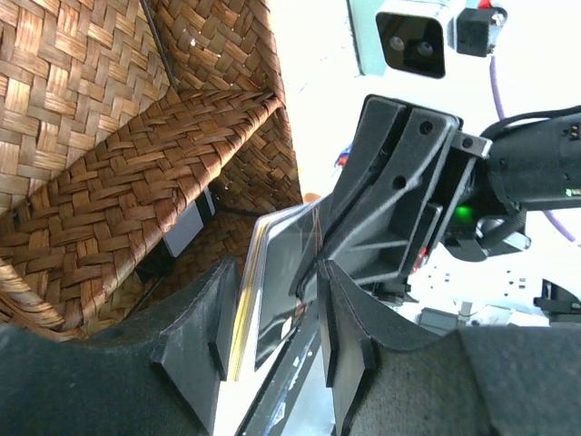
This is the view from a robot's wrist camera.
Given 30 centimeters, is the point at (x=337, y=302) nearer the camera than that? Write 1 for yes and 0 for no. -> 1
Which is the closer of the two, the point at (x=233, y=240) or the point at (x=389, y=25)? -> the point at (x=389, y=25)
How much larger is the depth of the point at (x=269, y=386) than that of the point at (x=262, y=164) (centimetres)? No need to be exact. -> 23 centimeters
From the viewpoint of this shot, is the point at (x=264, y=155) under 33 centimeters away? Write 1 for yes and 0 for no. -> 1
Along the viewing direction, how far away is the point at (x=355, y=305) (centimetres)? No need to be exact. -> 9 centimeters
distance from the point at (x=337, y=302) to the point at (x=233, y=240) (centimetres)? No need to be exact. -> 16 centimeters
